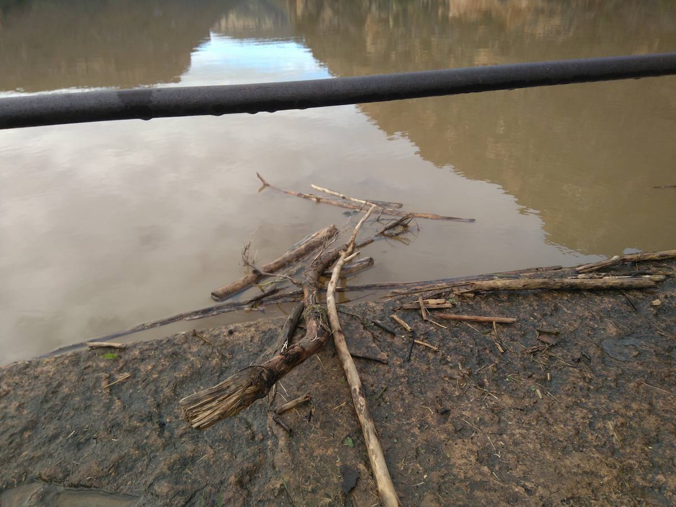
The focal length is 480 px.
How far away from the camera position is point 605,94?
8610 mm

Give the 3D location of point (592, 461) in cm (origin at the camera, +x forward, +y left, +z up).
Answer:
(201, -107, -88)

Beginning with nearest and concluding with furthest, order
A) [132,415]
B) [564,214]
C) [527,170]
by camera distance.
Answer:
[132,415] < [564,214] < [527,170]

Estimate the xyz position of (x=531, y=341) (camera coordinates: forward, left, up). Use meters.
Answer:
(2.74, -1.11, -0.51)

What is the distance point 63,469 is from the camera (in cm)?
206

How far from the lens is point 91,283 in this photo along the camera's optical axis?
4.10 meters

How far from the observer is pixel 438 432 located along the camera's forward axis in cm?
218

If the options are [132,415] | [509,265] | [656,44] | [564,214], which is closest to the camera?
[132,415]

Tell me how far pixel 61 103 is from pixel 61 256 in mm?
3910

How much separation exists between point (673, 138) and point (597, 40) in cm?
919

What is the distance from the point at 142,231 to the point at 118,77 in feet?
31.3

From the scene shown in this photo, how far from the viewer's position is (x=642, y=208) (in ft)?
16.7

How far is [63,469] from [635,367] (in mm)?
2820

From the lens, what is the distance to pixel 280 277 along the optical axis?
3.93 metres

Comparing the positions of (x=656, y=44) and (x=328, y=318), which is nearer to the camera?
(x=328, y=318)

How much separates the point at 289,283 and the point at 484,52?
39.6 feet

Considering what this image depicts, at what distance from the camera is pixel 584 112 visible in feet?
26.1

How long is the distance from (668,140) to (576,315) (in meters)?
5.39

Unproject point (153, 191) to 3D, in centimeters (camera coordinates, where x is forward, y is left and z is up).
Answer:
(563, 217, 73)

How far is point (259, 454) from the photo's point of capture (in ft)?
6.93

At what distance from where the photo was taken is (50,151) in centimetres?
672

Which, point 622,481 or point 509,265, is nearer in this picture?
point 622,481

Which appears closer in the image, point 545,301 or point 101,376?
point 101,376
